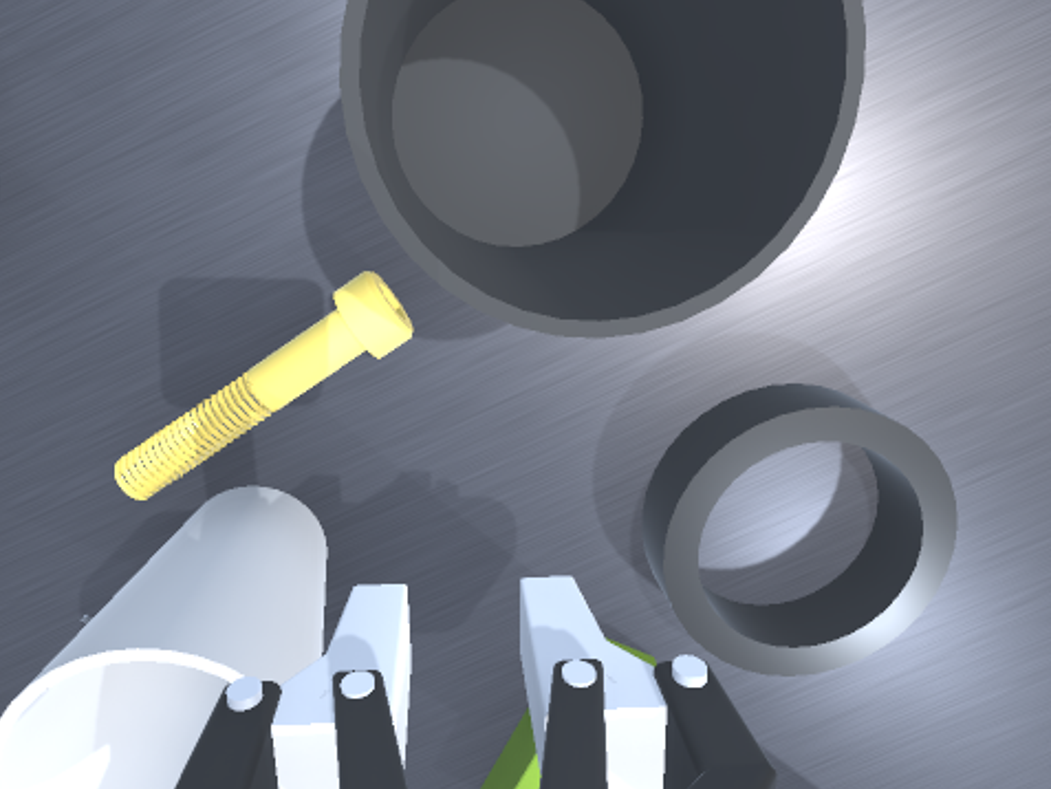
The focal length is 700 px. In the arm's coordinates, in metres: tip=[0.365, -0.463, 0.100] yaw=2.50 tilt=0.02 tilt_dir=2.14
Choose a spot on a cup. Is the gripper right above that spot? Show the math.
Cup: at (148, 717)
Where the gripper would land: (445, 399)
Gap right in the image: about -0.089 m
Gap up in the image: about -0.071 m
Image right, in the arm's axes = (cos(yaw), sin(yaw)) = (cos(2.50), sin(2.50)) = (-0.801, 0.598)
Image up, in the arm's axes = (-sin(yaw), cos(yaw)) = (-0.598, -0.801)
Move = gap right * image right + gap up * image up = -0.089 * (-0.801, 0.598) + (-0.071) * (-0.598, -0.801) = (0.114, 0.004) m
Goal = tip + move = (0.365, -0.463) + (0.114, 0.004) = (0.479, -0.459) m
Length of the move = sqrt(0.114^2 + 0.004^2) = 0.114 m
Lined up (within 0.02 m)? 0.114 >= 0.02, so no
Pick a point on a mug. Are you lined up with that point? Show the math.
Mug: at (602, 62)
Where the gripper would land: (445, 399)
Gap right in the image: about 0.051 m
Gap up in the image: about 0.106 m
Image right, in the arm's axes = (cos(yaw), sin(yaw)) = (cos(2.50), sin(2.50)) = (-0.801, 0.598)
Image up, in the arm's axes = (-sin(yaw), cos(yaw)) = (-0.598, -0.801)
Move = gap right * image right + gap up * image up = 0.051 * (-0.801, 0.598) + 0.106 * (-0.598, -0.801) = (-0.104, -0.054) m
Goal = tip + move = (0.365, -0.463) + (-0.104, -0.054) = (0.261, -0.517) m
Length of the move = sqrt((-0.104)^2 + (-0.054)^2) = 0.117 m
Lined up (within 0.02 m)? 0.117 >= 0.02, so no
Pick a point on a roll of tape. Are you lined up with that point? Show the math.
Roll of tape: at (853, 596)
Where the gripper would land: (445, 399)
Gap right in the image: about 0.143 m
Gap up in the image: about -0.078 m
Image right, in the arm's axes = (cos(yaw), sin(yaw)) = (cos(2.50), sin(2.50)) = (-0.801, 0.598)
Image up, in the arm's axes = (-sin(yaw), cos(yaw)) = (-0.598, -0.801)
Move = gap right * image right + gap up * image up = 0.143 * (-0.801, 0.598) + (-0.078) * (-0.598, -0.801) = (-0.068, 0.148) m
Goal = tip + move = (0.365, -0.463) + (-0.068, 0.148) = (0.297, -0.315) m
Length of the move = sqrt((-0.068)^2 + 0.148^2) = 0.163 m
Lined up (within 0.02 m)? 0.163 >= 0.02, so no
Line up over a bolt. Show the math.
Bolt: at (269, 384)
Where the gripper would land: (445, 399)
Gap right in the image: about -0.054 m
Gap up in the image: about 0.015 m
Image right, in the arm's axes = (cos(yaw), sin(yaw)) = (cos(2.50), sin(2.50)) = (-0.801, 0.598)
Image up, in the arm's axes = (-sin(yaw), cos(yaw)) = (-0.598, -0.801)
Move = gap right * image right + gap up * image up = -0.054 * (-0.801, 0.598) + 0.015 * (-0.598, -0.801) = (0.034, -0.044) m
Goal = tip + move = (0.365, -0.463) + (0.034, -0.044) = (0.399, -0.507) m
Length of the move = sqrt(0.034^2 + (-0.044)^2) = 0.056 m
Already lined up (within 0.02 m)? 0.056 >= 0.02, so no
